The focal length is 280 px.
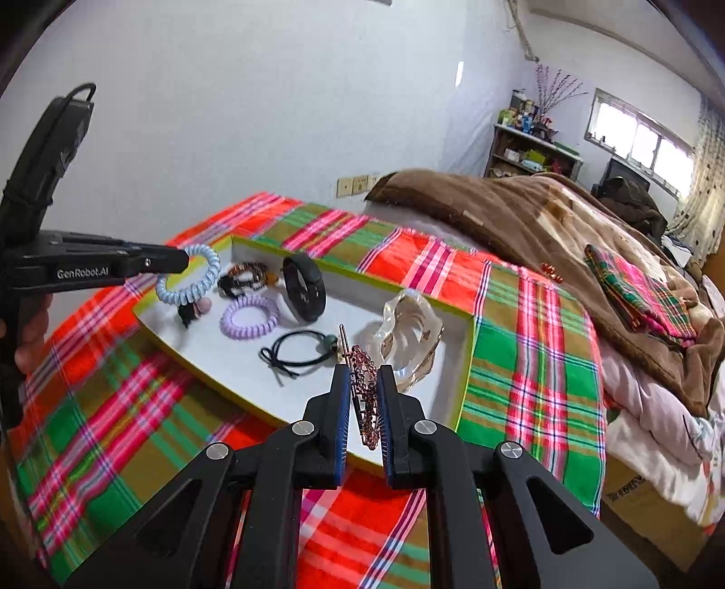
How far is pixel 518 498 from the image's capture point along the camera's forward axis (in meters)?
0.04

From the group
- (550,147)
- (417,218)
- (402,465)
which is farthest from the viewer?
(550,147)

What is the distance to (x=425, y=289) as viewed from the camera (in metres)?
0.29

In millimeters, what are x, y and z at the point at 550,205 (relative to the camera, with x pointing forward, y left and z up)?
(623, -539, 280)

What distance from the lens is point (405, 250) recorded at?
1.138 ft

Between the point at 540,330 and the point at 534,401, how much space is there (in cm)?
10.0

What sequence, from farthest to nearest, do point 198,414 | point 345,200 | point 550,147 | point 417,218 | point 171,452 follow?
point 550,147
point 345,200
point 417,218
point 198,414
point 171,452

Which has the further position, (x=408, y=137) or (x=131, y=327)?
(x=408, y=137)

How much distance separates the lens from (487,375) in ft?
0.72

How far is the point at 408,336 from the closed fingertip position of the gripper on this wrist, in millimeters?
126

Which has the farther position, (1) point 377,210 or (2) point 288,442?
(1) point 377,210

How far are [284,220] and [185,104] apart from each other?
0.65 m

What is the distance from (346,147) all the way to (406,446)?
122.4 cm

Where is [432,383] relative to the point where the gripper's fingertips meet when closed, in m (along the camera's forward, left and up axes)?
(0.083, -0.056, -0.027)

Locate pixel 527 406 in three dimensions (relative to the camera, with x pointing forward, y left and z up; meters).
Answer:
(0.198, -0.144, -0.089)

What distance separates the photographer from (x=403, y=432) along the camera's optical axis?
7.4 centimetres

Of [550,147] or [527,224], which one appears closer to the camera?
[527,224]

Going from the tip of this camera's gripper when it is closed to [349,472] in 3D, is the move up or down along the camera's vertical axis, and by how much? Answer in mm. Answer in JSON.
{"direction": "down", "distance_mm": 73}

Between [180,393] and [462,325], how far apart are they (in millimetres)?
246

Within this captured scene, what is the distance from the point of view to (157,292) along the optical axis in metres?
0.17

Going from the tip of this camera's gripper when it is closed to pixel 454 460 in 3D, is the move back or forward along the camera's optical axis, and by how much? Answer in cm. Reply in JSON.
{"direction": "back", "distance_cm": 6.9}

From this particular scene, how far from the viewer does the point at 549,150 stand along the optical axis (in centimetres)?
158.5

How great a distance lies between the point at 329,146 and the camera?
1.01m

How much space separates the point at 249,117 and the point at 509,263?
88.3 cm

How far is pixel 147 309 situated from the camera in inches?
8.25

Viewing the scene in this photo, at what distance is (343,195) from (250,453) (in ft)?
4.19

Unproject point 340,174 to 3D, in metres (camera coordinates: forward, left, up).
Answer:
(1.138, 0.089, 0.571)
